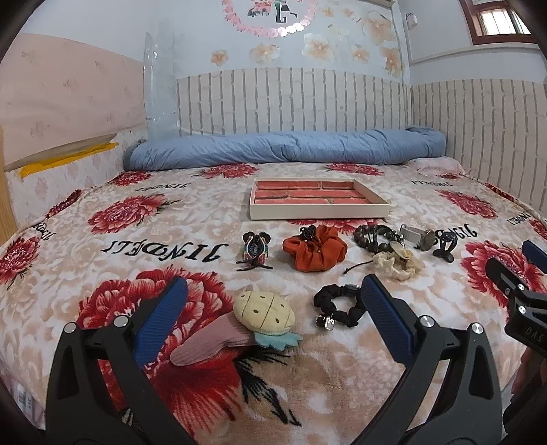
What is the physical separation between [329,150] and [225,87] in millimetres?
863

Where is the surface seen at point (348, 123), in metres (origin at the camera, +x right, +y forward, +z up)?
(0.555, 1.378, 0.693)

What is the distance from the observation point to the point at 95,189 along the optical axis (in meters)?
0.723

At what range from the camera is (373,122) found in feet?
4.499

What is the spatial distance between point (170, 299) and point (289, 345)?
0.400ft

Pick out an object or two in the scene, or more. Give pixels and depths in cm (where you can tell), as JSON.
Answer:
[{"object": "orange scrunchie", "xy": [315, 252], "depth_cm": 31.5}, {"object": "dark bead bracelet", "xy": [374, 236]}, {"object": "shallow cream tray", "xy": [318, 214], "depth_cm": 44.9}, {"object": "plush pineapple hair clip", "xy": [263, 313], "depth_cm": 17.8}, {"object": "plush rose-print blanket", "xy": [144, 240], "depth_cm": 37.1}, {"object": "black scrunchie", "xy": [337, 305], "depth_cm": 22.2}]

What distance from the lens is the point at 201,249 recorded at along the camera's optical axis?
1.145 feet

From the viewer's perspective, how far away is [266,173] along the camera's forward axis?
2.798ft

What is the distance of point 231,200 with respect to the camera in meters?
0.557

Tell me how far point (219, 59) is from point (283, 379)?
5.416 feet

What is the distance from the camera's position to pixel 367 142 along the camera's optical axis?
3.430 feet

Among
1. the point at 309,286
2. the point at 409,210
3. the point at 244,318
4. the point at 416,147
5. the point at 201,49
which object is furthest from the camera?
the point at 201,49

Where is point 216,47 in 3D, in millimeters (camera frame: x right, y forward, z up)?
(-406, 1099, 1208)

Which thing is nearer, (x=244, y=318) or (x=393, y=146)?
(x=244, y=318)

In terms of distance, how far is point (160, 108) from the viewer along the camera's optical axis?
1.236m

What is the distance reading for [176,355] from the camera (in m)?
0.149

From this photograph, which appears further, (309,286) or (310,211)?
(310,211)

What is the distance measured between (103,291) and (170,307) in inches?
9.68
